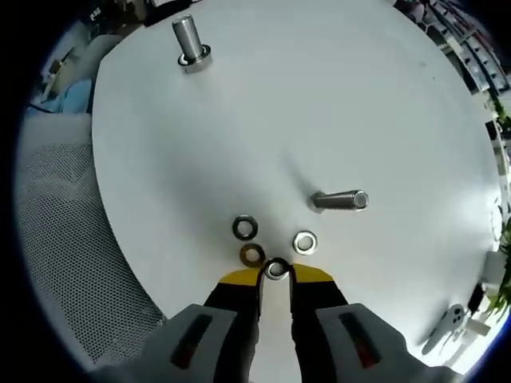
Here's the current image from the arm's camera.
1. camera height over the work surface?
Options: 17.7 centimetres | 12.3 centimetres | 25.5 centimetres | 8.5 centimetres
12.3 centimetres
